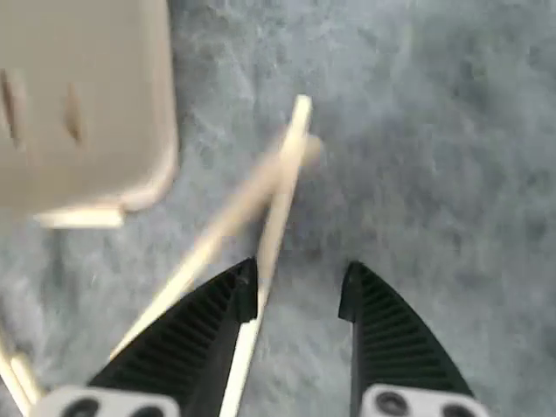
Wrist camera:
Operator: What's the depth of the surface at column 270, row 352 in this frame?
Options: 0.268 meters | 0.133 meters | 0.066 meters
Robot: 0.133 meters
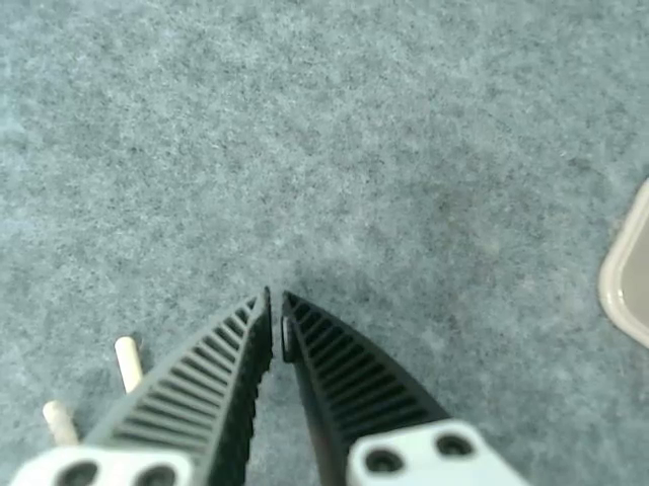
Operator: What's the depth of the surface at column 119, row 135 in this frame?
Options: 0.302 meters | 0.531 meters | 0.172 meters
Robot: 0.172 meters
